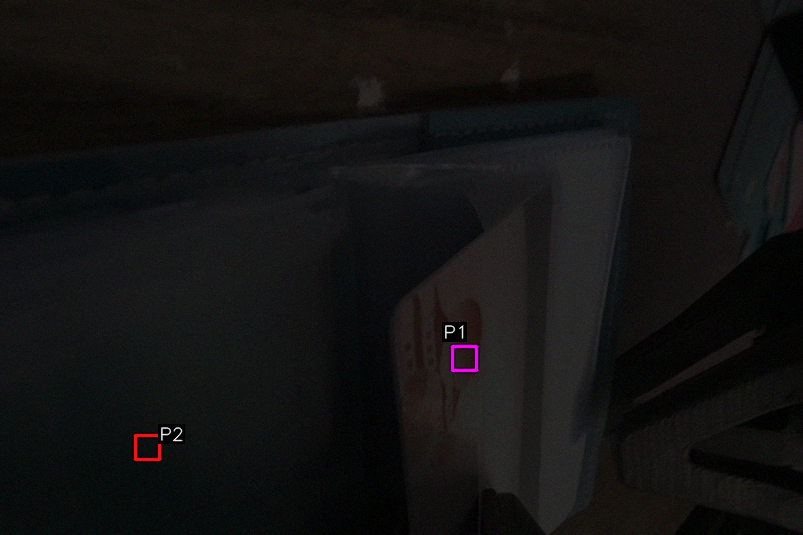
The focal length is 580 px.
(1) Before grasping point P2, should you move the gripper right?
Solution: Nope
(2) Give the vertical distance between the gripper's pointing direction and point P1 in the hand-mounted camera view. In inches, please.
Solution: Up by 1.2 inches
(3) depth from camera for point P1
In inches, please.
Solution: Approximately 3.4 inches
